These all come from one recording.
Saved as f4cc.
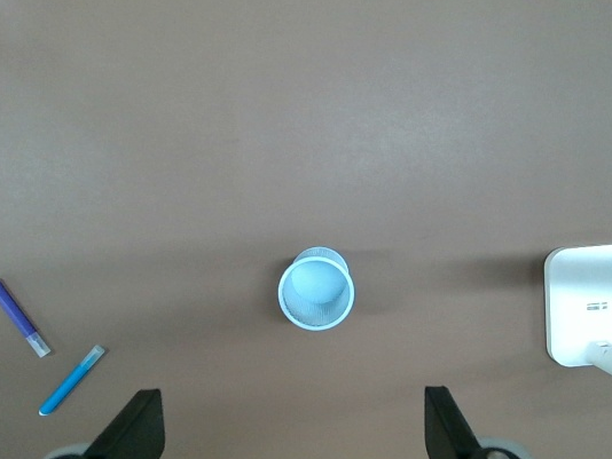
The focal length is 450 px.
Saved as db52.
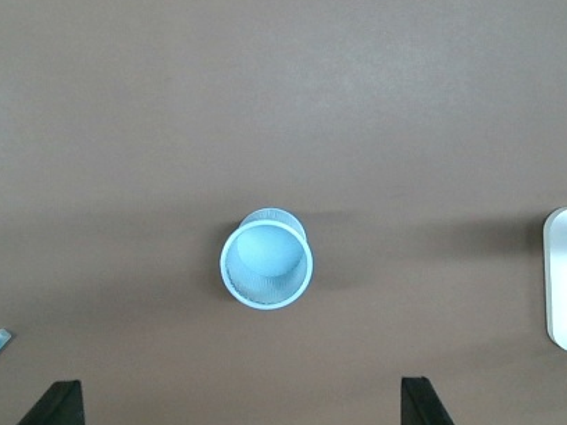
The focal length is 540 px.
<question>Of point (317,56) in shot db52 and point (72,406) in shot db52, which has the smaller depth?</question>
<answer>Between point (317,56) in shot db52 and point (72,406) in shot db52, the one closer to the camera is point (72,406) in shot db52.</answer>
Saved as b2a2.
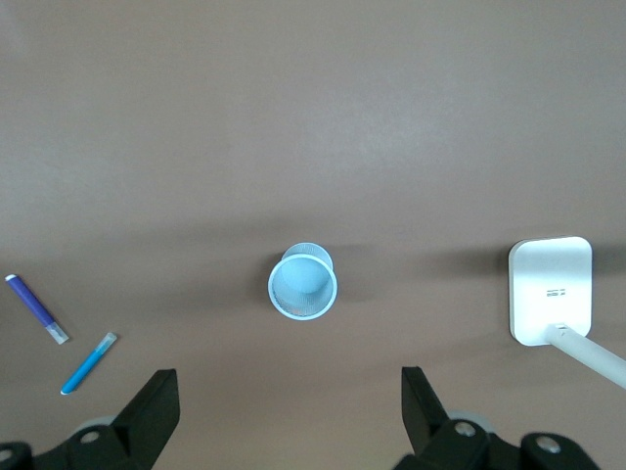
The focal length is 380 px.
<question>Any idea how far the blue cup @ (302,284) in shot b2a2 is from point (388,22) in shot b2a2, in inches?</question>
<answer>Point (388,22) in shot b2a2 lies at a distance from the blue cup @ (302,284) in shot b2a2 of about 15.4 inches.</answer>
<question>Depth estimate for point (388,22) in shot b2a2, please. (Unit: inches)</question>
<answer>Point (388,22) in shot b2a2 has a depth from the camera of 20.4 inches.</answer>
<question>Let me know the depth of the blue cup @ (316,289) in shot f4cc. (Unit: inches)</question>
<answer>The z-distance from the camera to the blue cup @ (316,289) in shot f4cc is 23.7 inches.</answer>
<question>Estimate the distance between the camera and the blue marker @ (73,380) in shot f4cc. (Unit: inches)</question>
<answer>The range from the camera to the blue marker @ (73,380) in shot f4cc is 25.2 inches.</answer>
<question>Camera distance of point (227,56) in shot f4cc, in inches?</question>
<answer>The distance from the camera to point (227,56) in shot f4cc comes out to 23.0 inches.</answer>
